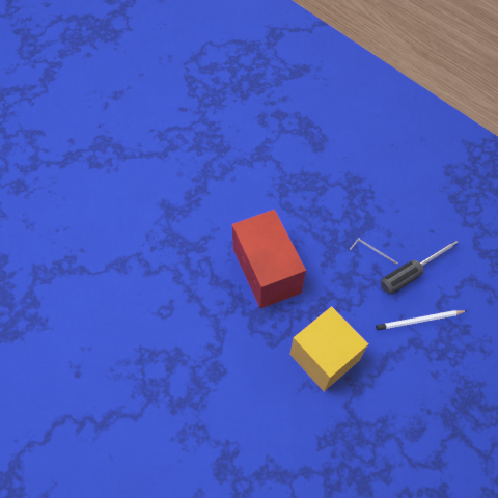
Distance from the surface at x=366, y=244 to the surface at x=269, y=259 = 0.157 m
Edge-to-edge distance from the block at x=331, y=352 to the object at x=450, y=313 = 0.043 m
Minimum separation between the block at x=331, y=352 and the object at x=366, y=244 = 0.112 m
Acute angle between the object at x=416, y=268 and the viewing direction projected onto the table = 57°
